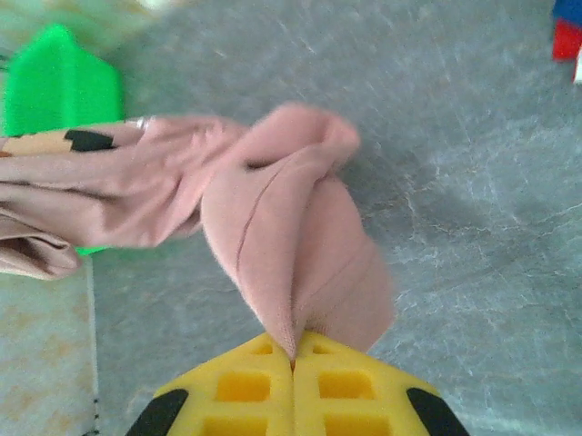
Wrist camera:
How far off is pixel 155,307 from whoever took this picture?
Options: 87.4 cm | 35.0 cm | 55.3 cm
55.3 cm
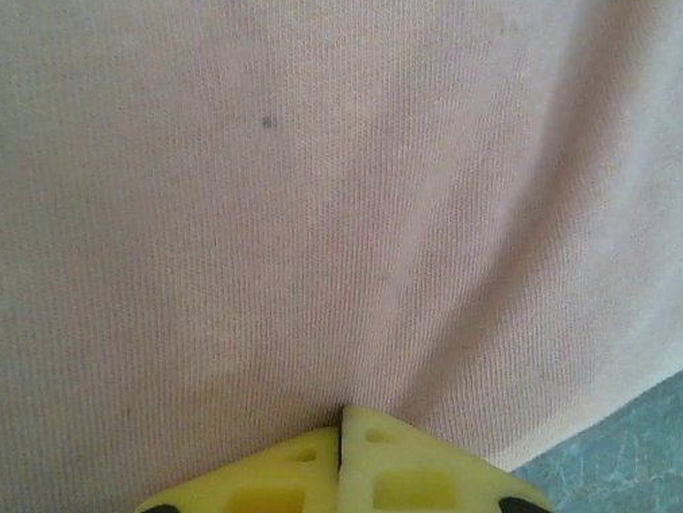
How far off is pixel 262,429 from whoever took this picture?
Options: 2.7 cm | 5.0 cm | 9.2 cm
9.2 cm
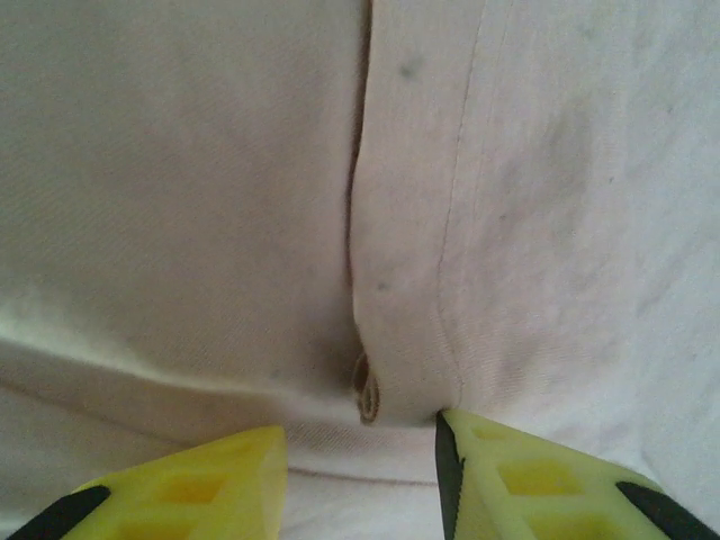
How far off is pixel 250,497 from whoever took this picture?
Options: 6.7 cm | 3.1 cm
6.7 cm
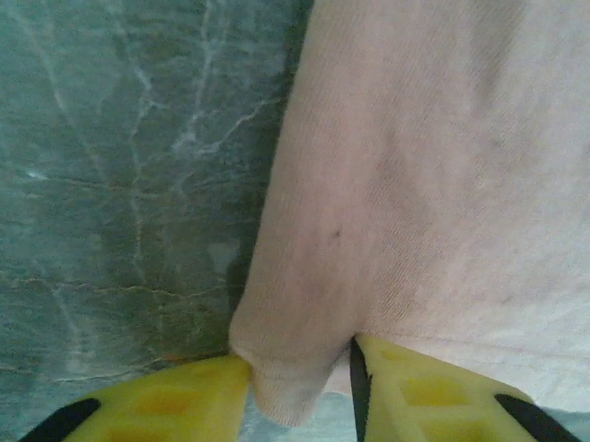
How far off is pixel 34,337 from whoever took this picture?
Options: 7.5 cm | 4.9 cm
7.5 cm
